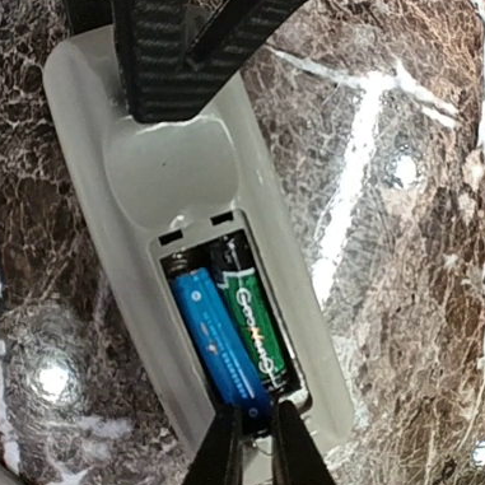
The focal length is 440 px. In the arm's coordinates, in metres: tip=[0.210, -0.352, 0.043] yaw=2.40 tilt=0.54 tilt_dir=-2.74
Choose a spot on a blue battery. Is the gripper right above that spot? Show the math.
Blue battery: at (211, 329)
Going straight down, the gripper lands at: (254, 413)
Offset right in the image ≈ -0.008 m
Offset up in the image ≈ 0.021 m
Image right, in the arm's axes = (cos(yaw), sin(yaw)) = (cos(2.40), sin(2.40)) = (-0.737, 0.675)
Image up, in the arm's axes = (-sin(yaw), cos(yaw)) = (-0.675, -0.737)
Move = offset right · image right + offset up · image up = -0.008 · (-0.737, 0.675) + 0.021 · (-0.675, -0.737) = (-0.008, -0.021) m
New position = tip + move = (0.210, -0.352) + (-0.008, -0.021) = (0.202, -0.373) m
Length of the move = √((-0.008)² + (-0.021)²) = 0.022 m
Lined up (within 0.02 m)? 0.022 ≥ 0.02, so no
